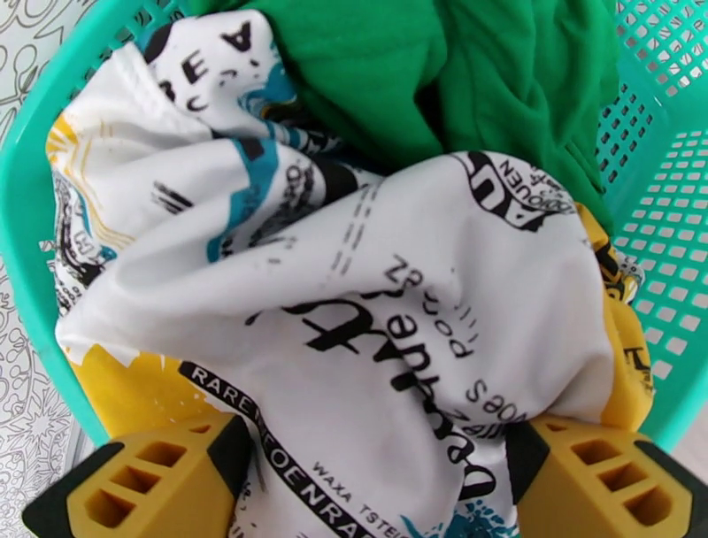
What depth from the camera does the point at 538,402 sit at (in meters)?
0.070

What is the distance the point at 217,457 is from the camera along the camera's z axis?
0.073 m

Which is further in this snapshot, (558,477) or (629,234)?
(629,234)

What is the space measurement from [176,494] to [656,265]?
0.196 m

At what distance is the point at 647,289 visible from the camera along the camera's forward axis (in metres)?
0.130

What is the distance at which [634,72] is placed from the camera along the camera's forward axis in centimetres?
16.2

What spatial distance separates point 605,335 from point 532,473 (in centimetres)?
3.9

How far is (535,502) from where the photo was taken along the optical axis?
6.8 centimetres

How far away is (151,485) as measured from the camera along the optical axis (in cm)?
5.6

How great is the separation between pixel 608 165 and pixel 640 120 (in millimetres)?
49

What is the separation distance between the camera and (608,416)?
0.069m

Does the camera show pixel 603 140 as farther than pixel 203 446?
Yes

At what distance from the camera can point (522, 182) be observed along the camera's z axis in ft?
0.245

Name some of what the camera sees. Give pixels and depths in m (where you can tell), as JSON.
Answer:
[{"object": "green shirt", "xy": [460, 79]}, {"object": "basket", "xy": [673, 203], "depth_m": 0.139}, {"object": "white printed garment", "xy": [355, 292]}]

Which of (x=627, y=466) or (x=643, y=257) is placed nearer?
(x=627, y=466)

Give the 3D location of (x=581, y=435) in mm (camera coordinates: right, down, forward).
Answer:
(51, 40, 69)

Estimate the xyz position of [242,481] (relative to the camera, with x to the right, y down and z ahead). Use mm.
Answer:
(-32, 56, 80)
